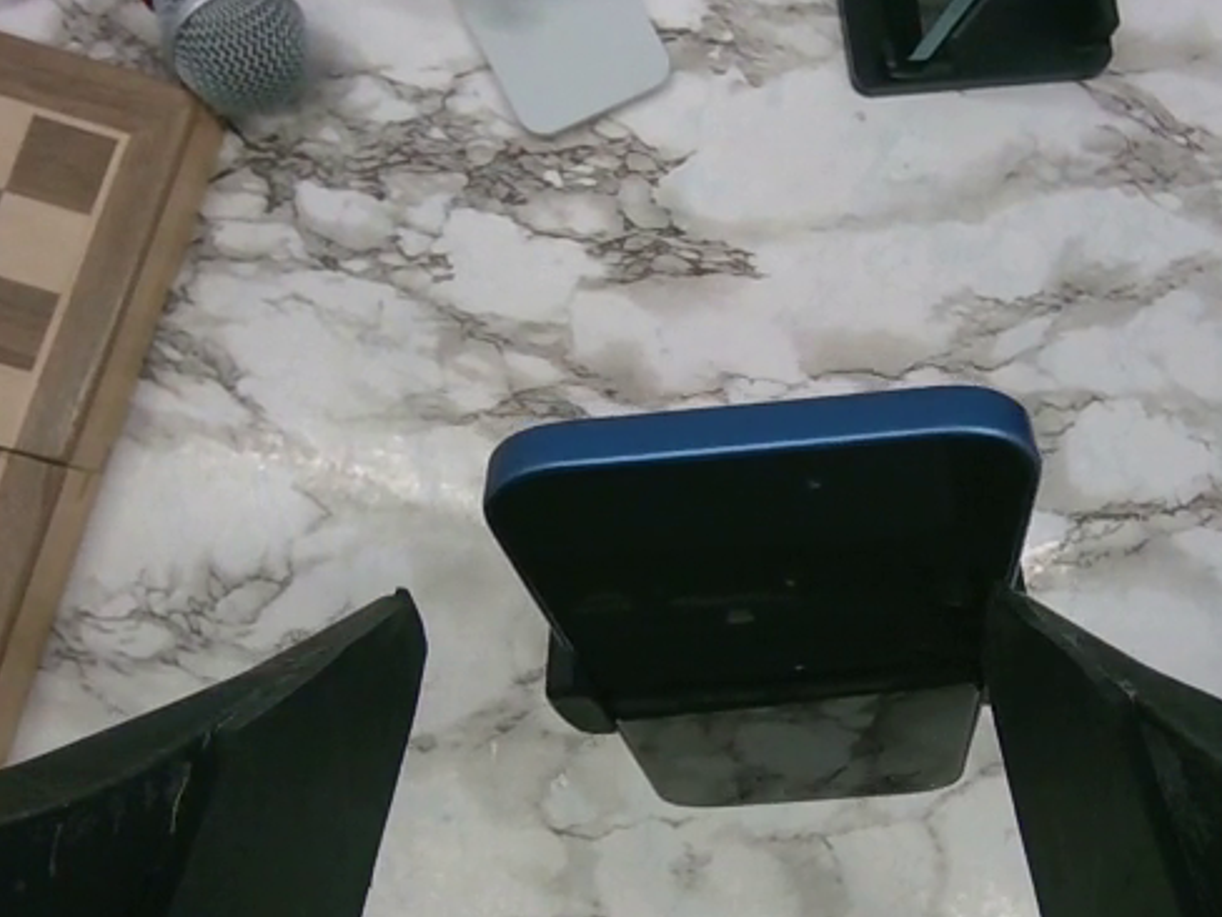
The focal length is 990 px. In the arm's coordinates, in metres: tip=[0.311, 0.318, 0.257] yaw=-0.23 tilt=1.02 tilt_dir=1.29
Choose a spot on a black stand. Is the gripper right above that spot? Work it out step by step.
Black stand: at (1042, 23)
Spot straight below the gripper: (700, 621)
Offset right in the image ≈ 0.156 m
Offset up in the image ≈ 0.251 m
Image right, in the arm's axes = (cos(yaw), sin(yaw)) = (cos(-0.23), sin(-0.23)) = (0.974, -0.228)
Image up, in the arm's axes = (-sin(yaw), cos(yaw)) = (0.228, 0.974)
Move = offset right × image right + offset up × image up = 0.156 × (0.974, -0.228) + 0.251 × (0.228, 0.974) = (0.209, 0.209) m
Goal = tip + move = (0.311, 0.318) + (0.209, 0.209) = (0.520, 0.527) m
Length of the move = √(0.209² + 0.209²) = 0.296 m
Lined up (within 0.02 m)? 0.296 ≥ 0.02, so no
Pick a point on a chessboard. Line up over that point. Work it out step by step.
Chessboard: at (73, 161)
Spot straight below the gripper: (700, 621)
Offset right in the image ≈ -0.217 m
Offset up in the image ≈ 0.169 m
Image right, in the arm's axes = (cos(yaw), sin(yaw)) = (cos(-0.23), sin(-0.23)) = (0.974, -0.228)
Image up, in the arm's axes = (-sin(yaw), cos(yaw)) = (0.228, 0.974)
Move = offset right × image right + offset up × image up = -0.217 × (0.974, -0.228) + 0.169 × (0.228, 0.974) = (-0.173, 0.214) m
Goal = tip + move = (0.311, 0.318) + (-0.173, 0.214) = (0.138, 0.532) m
Length of the move = √((-0.173)² + 0.214²) = 0.275 m
Lined up already (within 0.02 m)? 0.275 ≥ 0.02, so no
